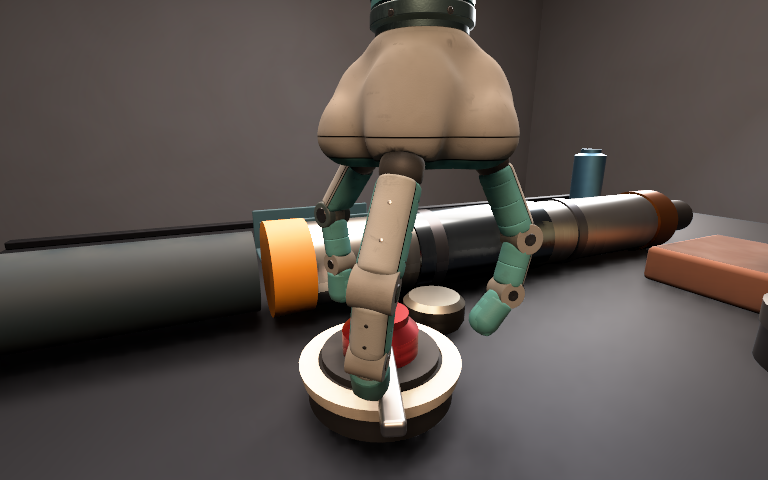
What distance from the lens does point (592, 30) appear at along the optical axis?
239.8 cm

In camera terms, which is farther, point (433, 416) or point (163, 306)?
point (163, 306)

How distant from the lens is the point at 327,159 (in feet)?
7.804

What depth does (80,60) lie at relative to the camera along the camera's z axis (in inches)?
69.90

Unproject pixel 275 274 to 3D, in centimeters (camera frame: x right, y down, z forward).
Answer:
(-10.9, 3.5, 37.5)

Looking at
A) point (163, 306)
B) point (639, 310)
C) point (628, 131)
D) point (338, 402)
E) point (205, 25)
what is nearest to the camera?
point (338, 402)

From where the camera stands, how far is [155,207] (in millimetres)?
2047

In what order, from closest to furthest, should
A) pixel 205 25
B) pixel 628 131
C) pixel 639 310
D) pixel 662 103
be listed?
pixel 639 310 < pixel 205 25 < pixel 662 103 < pixel 628 131

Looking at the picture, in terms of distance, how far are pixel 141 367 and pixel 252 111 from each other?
2.063m

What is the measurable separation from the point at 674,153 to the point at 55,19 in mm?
3170

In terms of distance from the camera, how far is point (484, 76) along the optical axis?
7.64 inches

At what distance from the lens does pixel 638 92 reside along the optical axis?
2185 millimetres

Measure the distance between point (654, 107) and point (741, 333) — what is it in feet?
7.371

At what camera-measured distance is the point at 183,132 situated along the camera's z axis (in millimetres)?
2018

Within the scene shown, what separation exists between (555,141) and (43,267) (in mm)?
2978

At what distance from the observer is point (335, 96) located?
0.211m

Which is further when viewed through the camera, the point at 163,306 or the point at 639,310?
the point at 639,310

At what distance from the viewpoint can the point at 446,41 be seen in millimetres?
189

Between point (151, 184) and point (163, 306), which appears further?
point (151, 184)

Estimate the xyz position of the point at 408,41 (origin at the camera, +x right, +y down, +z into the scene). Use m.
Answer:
(0.012, -0.099, 0.185)

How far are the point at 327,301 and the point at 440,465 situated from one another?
23.1cm

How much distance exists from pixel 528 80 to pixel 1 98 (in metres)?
3.154

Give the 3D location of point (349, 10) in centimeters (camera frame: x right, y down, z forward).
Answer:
(-20.6, -137.1, 222.3)
